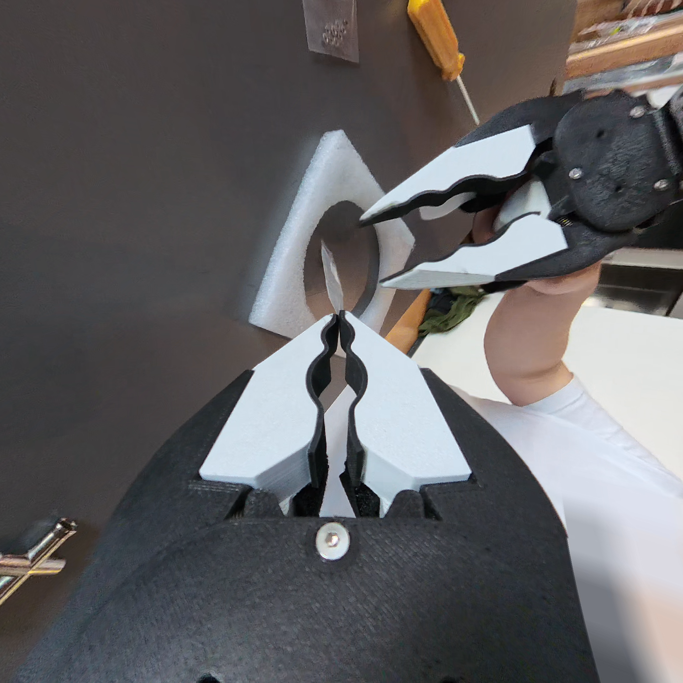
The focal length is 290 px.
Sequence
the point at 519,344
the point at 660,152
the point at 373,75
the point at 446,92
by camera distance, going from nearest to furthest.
the point at 660,152 < the point at 373,75 < the point at 446,92 < the point at 519,344

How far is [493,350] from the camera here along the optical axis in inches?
14.60

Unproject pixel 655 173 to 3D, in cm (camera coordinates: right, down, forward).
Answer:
(16.4, -8.8, 15.0)

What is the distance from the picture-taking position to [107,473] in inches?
5.03

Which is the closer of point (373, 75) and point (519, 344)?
point (373, 75)

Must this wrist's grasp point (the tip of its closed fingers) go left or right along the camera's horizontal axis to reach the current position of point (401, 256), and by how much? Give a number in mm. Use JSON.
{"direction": "right", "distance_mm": 51}

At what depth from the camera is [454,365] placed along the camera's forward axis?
2.576 metres

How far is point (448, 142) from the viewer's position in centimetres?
27.0

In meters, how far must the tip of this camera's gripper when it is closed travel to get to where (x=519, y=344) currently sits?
0.277

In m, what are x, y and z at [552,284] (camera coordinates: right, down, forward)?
(0.153, -0.041, 0.208)

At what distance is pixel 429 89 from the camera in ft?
0.746

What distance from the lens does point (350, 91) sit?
171 millimetres

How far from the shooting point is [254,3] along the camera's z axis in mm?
122

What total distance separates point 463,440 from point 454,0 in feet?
1.075

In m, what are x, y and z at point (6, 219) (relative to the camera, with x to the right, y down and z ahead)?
(-0.102, -0.037, 0.088)

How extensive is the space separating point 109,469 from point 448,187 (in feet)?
0.729

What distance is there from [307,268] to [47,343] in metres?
0.125

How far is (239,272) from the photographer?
14.9cm

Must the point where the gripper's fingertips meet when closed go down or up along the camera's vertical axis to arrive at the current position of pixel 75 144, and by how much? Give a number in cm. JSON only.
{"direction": "up", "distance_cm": 5.0}

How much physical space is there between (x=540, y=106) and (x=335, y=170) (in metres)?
0.118

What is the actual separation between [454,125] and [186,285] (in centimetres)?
28.7

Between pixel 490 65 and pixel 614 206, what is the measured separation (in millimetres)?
248

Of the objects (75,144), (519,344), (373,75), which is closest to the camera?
(75,144)

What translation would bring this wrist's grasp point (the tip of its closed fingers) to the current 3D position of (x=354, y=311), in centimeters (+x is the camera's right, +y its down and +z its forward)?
(1.1, -1.0, 7.9)

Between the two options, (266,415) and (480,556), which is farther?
(266,415)

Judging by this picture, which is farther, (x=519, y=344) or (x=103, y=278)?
(x=519, y=344)

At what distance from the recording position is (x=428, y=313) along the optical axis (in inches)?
114.89
